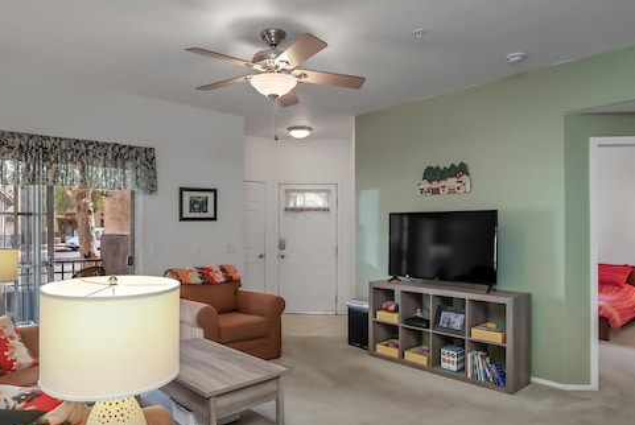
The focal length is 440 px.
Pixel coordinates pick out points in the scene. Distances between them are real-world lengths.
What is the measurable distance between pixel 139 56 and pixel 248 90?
3.73 ft

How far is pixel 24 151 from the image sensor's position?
12.2ft

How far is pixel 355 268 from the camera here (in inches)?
206

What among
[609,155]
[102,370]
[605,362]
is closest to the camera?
[102,370]

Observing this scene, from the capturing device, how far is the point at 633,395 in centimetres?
348

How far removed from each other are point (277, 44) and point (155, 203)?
2371 mm

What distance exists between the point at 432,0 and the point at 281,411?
102 inches

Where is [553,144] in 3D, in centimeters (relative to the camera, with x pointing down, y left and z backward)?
(-55, -193, -374)

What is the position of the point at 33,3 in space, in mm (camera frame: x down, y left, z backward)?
(-1226, 1668, -2555)

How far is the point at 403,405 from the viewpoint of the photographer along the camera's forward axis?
3222 millimetres

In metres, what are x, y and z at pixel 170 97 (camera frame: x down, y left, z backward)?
(-1.18, 1.51, -4.50)

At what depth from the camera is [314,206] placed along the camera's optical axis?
265 inches

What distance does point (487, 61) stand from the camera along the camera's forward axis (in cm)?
360

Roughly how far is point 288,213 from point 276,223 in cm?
24

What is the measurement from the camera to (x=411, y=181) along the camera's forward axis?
4.77 m

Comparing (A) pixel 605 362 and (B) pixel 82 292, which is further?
(A) pixel 605 362

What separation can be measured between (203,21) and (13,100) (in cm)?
210

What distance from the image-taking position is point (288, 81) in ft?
9.25

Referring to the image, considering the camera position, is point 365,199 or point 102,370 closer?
point 102,370

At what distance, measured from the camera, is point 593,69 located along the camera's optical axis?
351 centimetres

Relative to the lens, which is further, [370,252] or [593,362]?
[370,252]

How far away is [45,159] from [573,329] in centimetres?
472

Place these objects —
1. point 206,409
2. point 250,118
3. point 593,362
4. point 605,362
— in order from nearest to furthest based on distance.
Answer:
point 206,409 < point 593,362 < point 605,362 < point 250,118
